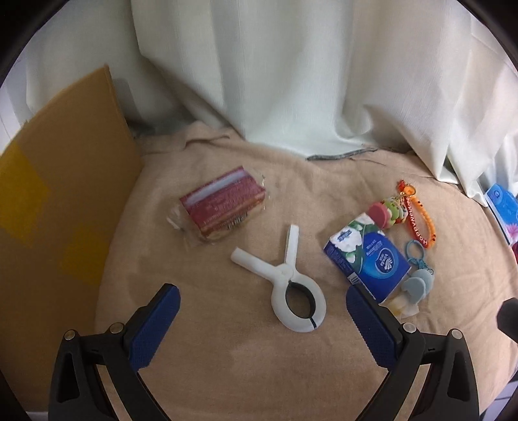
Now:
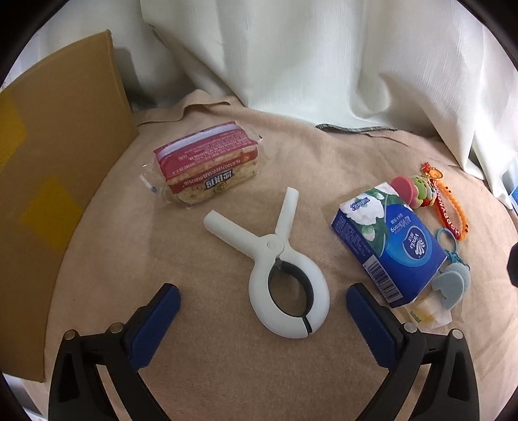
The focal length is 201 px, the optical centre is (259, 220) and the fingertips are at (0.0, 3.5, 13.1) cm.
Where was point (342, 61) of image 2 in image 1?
[329, 92]
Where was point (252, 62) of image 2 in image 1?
[249, 99]
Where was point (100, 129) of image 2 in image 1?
[113, 168]
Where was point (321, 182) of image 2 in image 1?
[314, 213]
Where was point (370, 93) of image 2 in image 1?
[353, 118]
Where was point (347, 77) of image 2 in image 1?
[333, 106]
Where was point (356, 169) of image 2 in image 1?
[341, 196]
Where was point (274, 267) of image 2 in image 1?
[287, 287]
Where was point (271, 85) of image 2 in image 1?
[265, 118]
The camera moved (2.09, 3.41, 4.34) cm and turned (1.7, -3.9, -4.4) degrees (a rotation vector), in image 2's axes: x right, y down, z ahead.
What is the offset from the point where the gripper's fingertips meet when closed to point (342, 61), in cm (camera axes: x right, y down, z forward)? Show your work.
In image 1: (329, 92)
Lens distortion: too large to triangulate
Depth by eye ~ 16.0 cm
Right of the camera ~ 9.5 cm
Down from the camera ~ -18.2 cm
Offset = (right, down, depth) - fingertips = (9.5, -18.2, 16.0) - (0.0, 3.5, 13.1) = (9.5, -21.7, 2.9) cm
Between the fingers? no
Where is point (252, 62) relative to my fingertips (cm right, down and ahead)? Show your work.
In image 1: (249, 99)
Lens distortion: too large to triangulate
Depth by eye ~ 17.0 cm
Right of the camera ~ -0.7 cm
Down from the camera ~ -17.4 cm
Offset = (right, down, depth) - fingertips = (-0.7, -17.4, 17.0) - (0.0, 3.5, 13.1) = (-0.7, -20.9, 3.9) cm
Between the fingers? no
